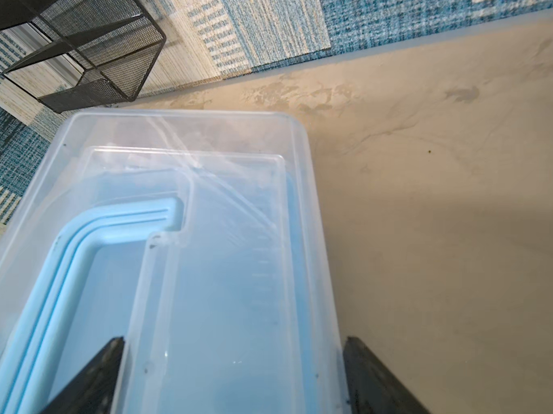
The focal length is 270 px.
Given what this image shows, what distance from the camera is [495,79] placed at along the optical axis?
0.809 feet

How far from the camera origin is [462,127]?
23.8 centimetres

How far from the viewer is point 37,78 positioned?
0.559 metres

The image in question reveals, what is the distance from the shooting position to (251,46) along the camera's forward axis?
408 mm

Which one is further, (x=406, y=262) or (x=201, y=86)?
(x=201, y=86)

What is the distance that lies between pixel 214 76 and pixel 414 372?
1.563ft

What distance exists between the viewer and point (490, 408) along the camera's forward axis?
0.522 ft

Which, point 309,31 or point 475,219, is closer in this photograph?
point 475,219

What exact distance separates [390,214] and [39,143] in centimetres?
77.5

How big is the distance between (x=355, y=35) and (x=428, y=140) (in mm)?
185

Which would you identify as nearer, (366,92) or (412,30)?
(366,92)

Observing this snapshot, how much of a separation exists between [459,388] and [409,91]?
22.2 centimetres

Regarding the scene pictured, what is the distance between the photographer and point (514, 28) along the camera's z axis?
26.3 cm

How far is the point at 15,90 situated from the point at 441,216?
0.822 metres

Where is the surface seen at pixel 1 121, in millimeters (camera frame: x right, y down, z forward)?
(-617, -180, 521)

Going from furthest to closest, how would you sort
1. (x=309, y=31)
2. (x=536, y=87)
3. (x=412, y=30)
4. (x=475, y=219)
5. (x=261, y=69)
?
(x=261, y=69)
(x=309, y=31)
(x=412, y=30)
(x=536, y=87)
(x=475, y=219)

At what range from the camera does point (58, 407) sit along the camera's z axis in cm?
5.8

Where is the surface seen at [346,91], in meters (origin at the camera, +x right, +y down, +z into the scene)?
(0.073, -0.117, 0.309)

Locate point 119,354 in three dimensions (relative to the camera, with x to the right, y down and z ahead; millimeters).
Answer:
(-50, 44, 81)

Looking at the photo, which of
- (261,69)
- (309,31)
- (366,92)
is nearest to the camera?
(366,92)

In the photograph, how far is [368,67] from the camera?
12.31 inches

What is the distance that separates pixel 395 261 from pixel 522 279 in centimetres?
6.3

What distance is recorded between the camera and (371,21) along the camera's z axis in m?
0.334
